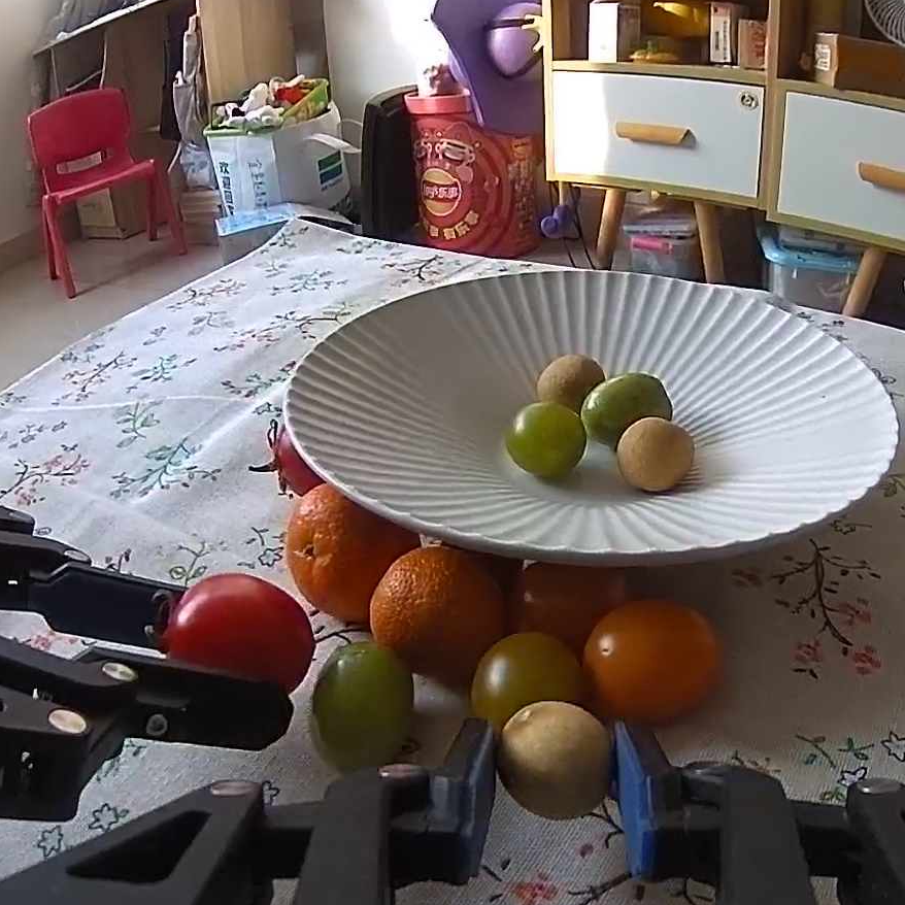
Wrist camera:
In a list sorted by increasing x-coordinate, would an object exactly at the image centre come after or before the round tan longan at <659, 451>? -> Before.
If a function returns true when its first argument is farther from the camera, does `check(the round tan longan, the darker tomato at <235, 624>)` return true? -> Yes.
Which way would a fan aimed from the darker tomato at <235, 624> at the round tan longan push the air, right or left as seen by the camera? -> Right.
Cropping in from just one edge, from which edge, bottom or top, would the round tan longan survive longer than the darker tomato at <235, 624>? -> Bottom.
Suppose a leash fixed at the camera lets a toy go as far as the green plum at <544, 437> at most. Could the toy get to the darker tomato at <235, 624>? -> Yes.
